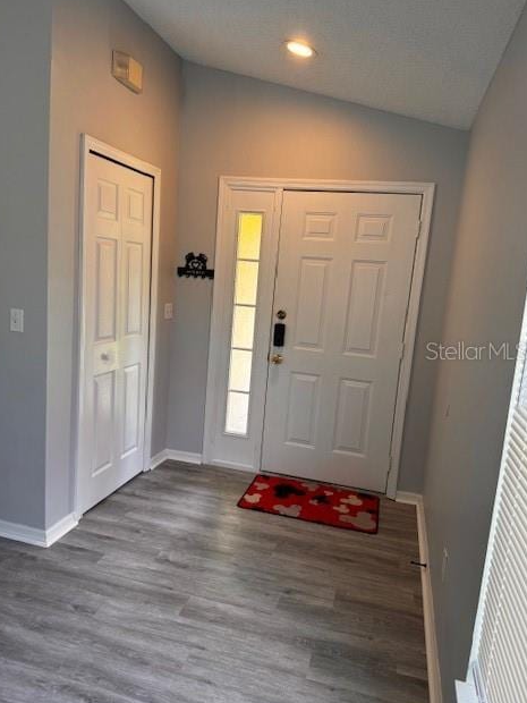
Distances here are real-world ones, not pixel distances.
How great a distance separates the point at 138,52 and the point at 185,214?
103cm

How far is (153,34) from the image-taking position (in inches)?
116

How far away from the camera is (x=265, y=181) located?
3.35m

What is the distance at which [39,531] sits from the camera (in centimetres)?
255

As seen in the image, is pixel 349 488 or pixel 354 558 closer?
pixel 354 558

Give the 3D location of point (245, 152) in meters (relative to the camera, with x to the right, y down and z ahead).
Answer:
(-0.12, -1.35, 3.36)

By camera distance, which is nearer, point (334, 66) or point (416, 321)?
point (334, 66)

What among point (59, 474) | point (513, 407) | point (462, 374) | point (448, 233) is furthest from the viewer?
point (448, 233)

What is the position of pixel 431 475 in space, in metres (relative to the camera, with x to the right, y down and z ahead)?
(0.98, 0.73, 2.91)

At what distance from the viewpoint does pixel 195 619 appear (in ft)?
6.93

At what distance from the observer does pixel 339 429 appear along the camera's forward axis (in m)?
3.51

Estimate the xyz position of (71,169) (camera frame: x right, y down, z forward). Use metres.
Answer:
(-0.94, -0.89, 2.42)

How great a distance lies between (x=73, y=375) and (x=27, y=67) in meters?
1.46

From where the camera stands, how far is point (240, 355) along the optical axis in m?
3.61

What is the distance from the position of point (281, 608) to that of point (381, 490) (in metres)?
1.46

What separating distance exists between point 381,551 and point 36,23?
312 cm

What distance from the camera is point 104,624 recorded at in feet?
6.68

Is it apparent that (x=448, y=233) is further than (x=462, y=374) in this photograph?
Yes

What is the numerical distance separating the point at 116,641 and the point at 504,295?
74.6 inches

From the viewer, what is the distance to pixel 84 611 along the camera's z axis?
2100 mm

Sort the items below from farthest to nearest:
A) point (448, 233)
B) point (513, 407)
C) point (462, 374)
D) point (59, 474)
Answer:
point (448, 233) → point (59, 474) → point (462, 374) → point (513, 407)

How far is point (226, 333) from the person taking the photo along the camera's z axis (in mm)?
3578

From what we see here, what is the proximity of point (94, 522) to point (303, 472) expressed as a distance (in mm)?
1487
